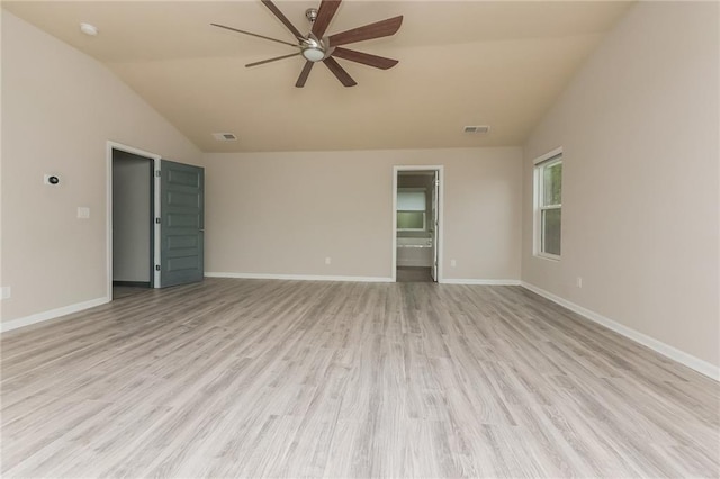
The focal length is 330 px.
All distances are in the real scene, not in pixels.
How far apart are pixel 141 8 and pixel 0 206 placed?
7.55 ft

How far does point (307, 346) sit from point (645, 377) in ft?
7.92

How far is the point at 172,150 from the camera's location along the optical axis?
18.2ft

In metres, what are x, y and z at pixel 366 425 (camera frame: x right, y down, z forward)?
(0.03, 0.93, 1.63)

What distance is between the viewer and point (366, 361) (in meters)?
2.44

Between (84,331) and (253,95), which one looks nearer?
(84,331)

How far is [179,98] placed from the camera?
15.8 ft

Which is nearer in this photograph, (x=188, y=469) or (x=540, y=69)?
(x=188, y=469)

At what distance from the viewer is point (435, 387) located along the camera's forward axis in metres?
2.04

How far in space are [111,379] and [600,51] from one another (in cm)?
527

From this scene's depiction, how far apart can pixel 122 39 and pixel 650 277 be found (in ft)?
19.0

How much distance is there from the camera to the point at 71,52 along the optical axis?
3.71 metres

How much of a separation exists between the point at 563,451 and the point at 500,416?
32 centimetres

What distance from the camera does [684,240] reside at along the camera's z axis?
2463 millimetres

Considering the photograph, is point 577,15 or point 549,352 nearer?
point 549,352

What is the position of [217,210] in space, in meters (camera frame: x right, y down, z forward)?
(-2.83, -0.57, 6.53)

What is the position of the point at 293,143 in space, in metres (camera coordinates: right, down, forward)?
(-1.22, -1.76, 5.99)

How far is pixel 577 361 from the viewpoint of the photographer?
2.46m

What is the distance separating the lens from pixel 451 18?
3246 millimetres

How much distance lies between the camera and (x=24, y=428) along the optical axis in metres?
1.58

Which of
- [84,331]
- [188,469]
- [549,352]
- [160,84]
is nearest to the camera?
[188,469]

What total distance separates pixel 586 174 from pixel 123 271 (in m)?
6.85

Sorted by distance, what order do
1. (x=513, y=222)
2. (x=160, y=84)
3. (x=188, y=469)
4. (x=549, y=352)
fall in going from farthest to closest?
(x=513, y=222) > (x=160, y=84) > (x=549, y=352) > (x=188, y=469)
